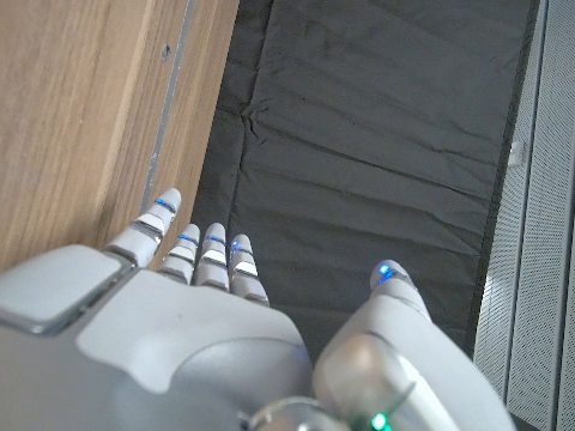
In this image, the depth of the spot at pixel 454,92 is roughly 80.0 centimetres.
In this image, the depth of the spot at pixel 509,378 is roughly 99.5 centimetres.
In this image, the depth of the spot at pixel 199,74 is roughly 34.4 centimetres.
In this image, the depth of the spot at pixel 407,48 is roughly 76.6 centimetres.
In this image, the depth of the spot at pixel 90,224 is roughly 15.8 centimetres.
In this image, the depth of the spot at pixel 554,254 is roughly 102.6 centimetres.
